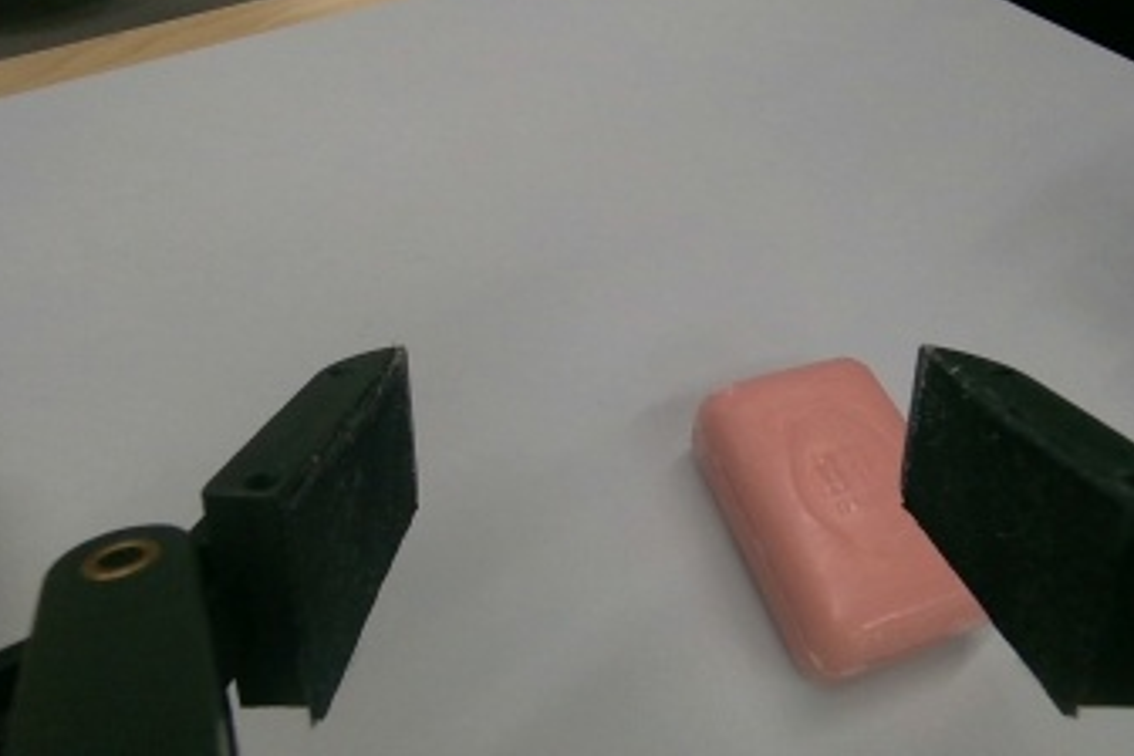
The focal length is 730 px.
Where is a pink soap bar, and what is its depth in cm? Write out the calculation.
Pixel: (801, 430)
Edge pixels: (773, 376), (889, 657)
Apparent span = √((889 - 773)² + (657 - 376)²) = 304 px
Physical span ≈ 7.4 cm
Depth = focal length · physical span / apparent span = 730 · 7.4 / 304 = 17.8 cm
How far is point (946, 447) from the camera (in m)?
0.090
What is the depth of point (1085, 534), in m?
0.069
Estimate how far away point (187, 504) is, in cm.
19.6
